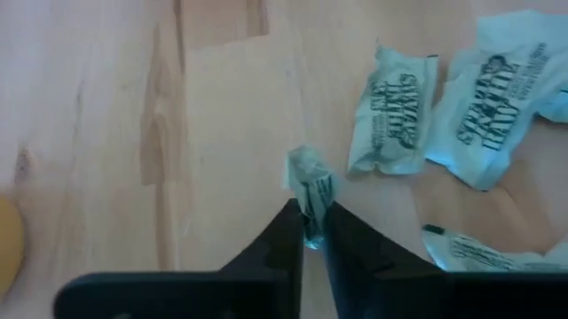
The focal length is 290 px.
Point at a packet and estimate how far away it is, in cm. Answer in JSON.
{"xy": [309, 177], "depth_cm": 10.4}
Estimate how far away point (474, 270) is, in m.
0.094
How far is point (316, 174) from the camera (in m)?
0.105
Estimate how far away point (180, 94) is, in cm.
13.4
